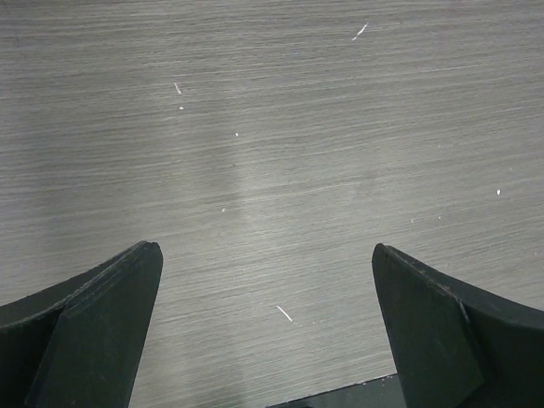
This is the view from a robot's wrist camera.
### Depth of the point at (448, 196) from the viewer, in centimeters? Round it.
about 40 cm

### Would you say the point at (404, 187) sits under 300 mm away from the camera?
no

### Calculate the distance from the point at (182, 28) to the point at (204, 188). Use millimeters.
about 145 mm

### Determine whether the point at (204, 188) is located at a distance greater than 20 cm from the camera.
yes

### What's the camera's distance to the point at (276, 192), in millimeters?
about 364 mm

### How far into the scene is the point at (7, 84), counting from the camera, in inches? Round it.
about 12 in

